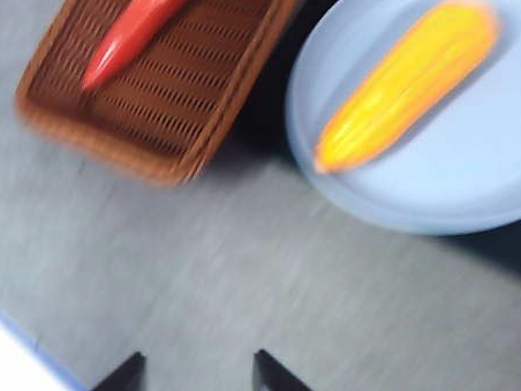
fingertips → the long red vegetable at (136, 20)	37 cm
